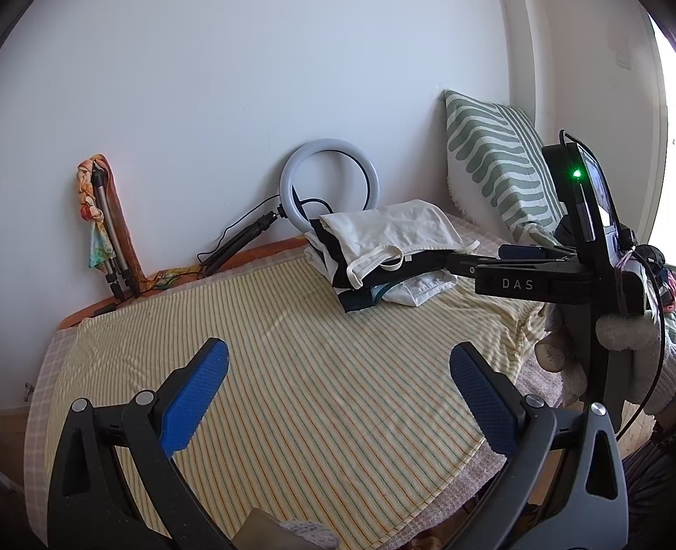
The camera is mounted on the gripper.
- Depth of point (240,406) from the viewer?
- around 0.282 metres
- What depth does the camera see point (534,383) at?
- around 0.267 metres
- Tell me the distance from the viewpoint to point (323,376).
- around 0.322 metres
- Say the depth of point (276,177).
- around 0.596 metres
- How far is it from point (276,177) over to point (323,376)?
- around 0.470 metres
